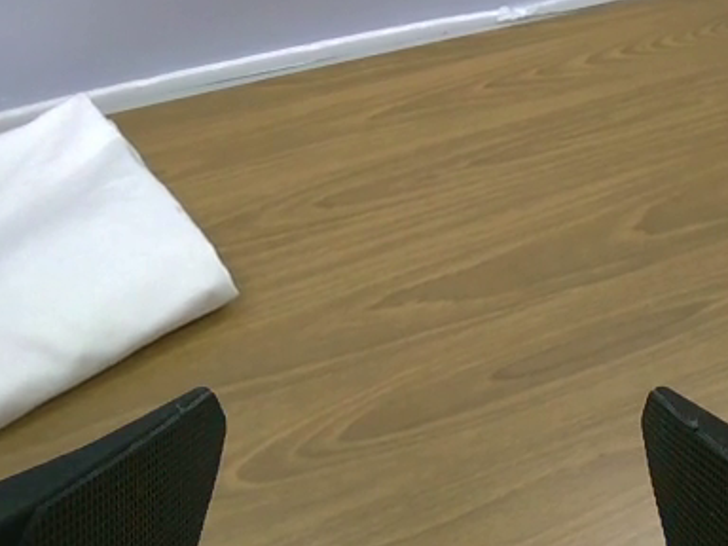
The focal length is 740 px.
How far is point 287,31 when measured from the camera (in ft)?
2.013

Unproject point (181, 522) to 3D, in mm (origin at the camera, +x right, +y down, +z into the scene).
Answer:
(-31, 43, 130)

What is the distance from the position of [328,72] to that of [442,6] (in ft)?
0.399

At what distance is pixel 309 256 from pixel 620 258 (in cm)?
20.5

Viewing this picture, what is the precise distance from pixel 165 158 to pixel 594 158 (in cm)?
30.8

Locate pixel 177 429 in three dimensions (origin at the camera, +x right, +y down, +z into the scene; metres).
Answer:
(-0.032, 0.027, 0.131)

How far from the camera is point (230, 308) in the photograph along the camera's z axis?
0.470 meters

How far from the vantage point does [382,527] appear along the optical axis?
38.0 centimetres

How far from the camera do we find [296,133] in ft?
1.841

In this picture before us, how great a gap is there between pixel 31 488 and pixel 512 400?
1.142 feet

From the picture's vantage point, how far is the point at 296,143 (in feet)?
1.819

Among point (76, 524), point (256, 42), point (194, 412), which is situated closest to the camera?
point (76, 524)

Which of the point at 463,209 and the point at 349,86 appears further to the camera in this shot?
the point at 349,86

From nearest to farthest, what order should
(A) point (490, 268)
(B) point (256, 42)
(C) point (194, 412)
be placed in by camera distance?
(C) point (194, 412) < (A) point (490, 268) < (B) point (256, 42)

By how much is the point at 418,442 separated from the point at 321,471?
55 mm

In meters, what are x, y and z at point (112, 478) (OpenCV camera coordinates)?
(-0.035, 0.029, 0.108)

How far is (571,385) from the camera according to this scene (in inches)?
16.63

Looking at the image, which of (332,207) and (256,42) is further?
(256,42)

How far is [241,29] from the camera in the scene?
23.67 inches

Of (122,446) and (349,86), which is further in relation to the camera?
(349,86)

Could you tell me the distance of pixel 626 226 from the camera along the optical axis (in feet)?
1.618

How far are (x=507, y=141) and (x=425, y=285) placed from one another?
0.479 feet

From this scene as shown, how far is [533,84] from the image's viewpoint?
58.6 cm
